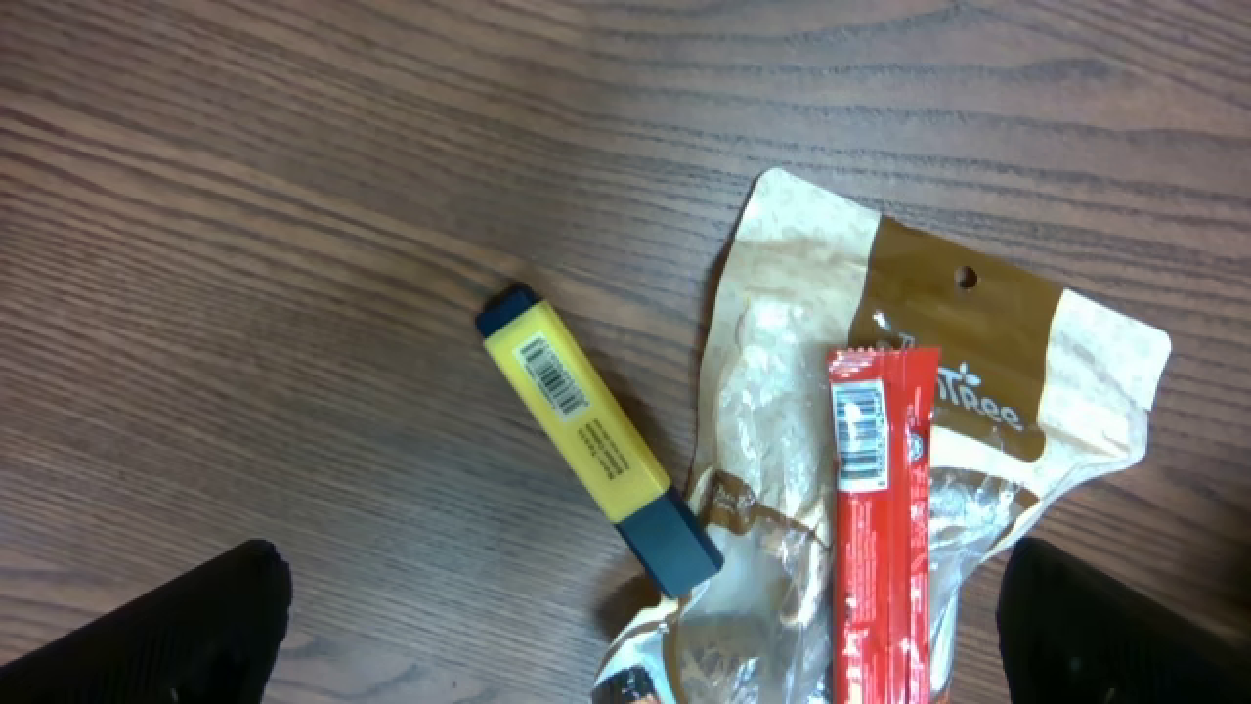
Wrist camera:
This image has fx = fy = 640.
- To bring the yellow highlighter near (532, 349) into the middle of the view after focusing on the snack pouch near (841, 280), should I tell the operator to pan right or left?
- Left.
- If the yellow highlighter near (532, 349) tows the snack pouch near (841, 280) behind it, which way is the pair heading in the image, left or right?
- Left.
